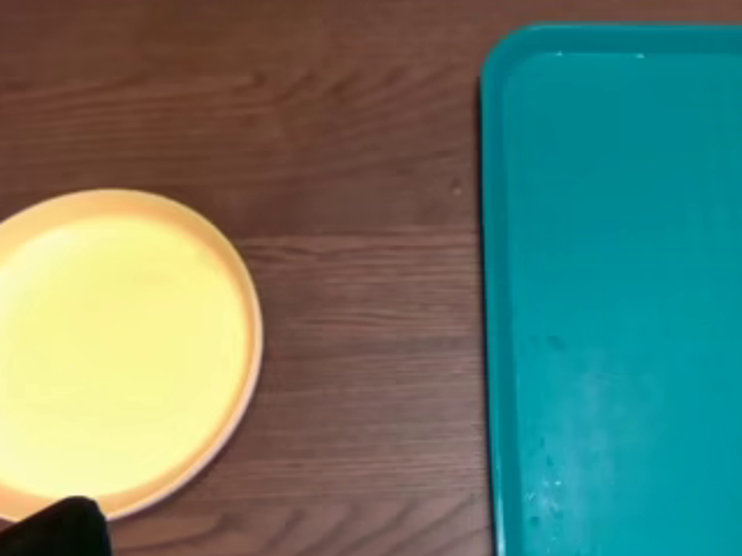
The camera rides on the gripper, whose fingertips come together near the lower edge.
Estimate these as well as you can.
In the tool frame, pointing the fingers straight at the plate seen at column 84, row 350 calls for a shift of 0.218 meters left and 0.151 meters down.
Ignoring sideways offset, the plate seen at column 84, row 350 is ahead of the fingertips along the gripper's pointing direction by 0.286 meters.
